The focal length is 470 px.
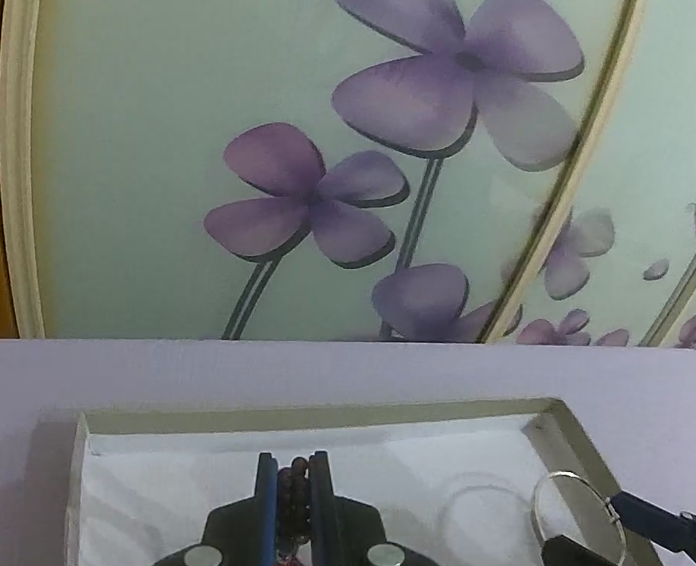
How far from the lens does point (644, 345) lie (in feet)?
4.270

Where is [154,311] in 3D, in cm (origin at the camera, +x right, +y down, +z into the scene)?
(-27.7, 3.6, 62.6)

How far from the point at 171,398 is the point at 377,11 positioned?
0.488 meters

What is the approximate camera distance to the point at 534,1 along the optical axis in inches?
20.93

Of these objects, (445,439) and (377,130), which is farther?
(377,130)

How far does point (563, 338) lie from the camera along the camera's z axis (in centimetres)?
108.8

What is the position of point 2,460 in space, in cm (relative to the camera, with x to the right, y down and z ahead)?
(-16.1, 7.8, 16.1)

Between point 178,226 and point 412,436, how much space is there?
0.436 m

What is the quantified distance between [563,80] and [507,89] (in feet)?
0.378

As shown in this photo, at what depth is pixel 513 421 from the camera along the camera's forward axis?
11.29 inches

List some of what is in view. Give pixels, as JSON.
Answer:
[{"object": "limp garnet bead strand", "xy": [290, 510]}]

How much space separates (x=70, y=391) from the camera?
0.210m

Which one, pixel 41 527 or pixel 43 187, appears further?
pixel 43 187

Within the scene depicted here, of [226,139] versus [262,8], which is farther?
[226,139]

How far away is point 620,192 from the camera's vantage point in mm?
844

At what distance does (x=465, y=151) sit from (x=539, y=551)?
555mm

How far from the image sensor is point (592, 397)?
361mm

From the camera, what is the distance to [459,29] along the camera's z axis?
53.3cm
